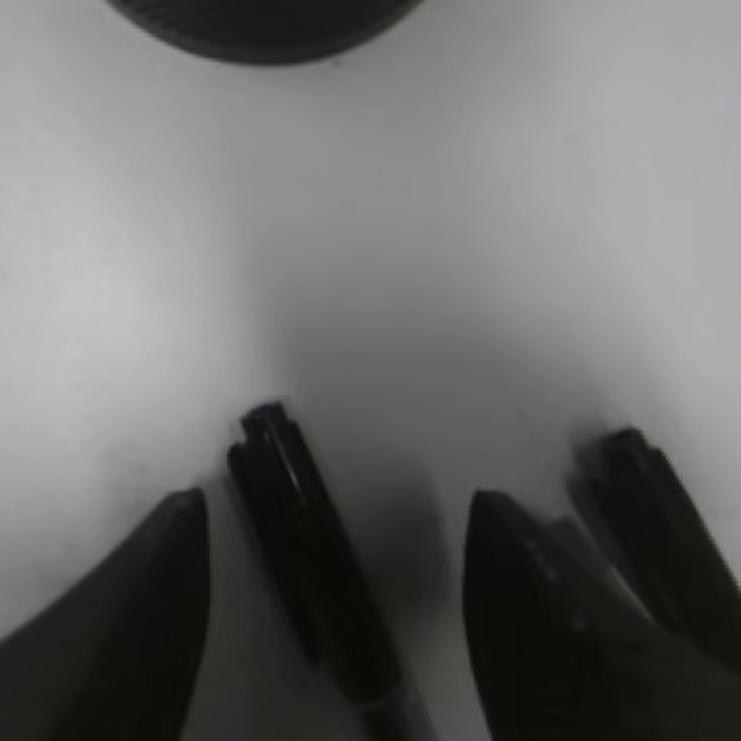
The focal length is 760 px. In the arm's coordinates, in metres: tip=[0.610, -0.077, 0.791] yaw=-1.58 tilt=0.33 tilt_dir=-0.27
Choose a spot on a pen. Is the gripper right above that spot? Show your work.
Pen: pixel (315, 587)
Going straight down, the gripper lands at: (329, 544)
Gap right in the image ≈ -0.003 m
Gap up in the image ≈ -0.008 m
Image right, in the arm's axes = (cos(yaw), sin(yaw)) = (cos(-1.58), sin(-1.58)) = (-0.009, -1.000)
Image up, in the arm's axes = (-sin(yaw), cos(yaw)) = (1.000, -0.009)
Move = gap right × image right + gap up × image up = -0.003 × (-0.009, -1.000) + (-0.008) × (1.000, -0.009) = (-0.008, 0.003) m
New position = tip + move = (0.610, -0.077) + (-0.008, 0.003) = (0.602, -0.074) m
Length of the move = √((-0.008)² + 0.003²) = 0.009 m
Lined up (within 0.02 m)? 0.009 < 0.02, so yes
